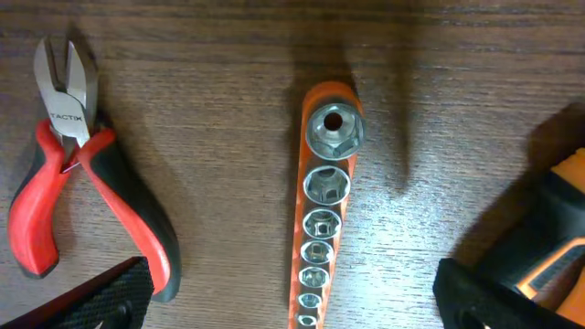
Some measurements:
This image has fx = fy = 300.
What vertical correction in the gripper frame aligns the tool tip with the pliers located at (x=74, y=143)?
1.4 inches up
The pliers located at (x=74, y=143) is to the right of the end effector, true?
no
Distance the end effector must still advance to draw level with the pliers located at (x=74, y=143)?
0.8 inches
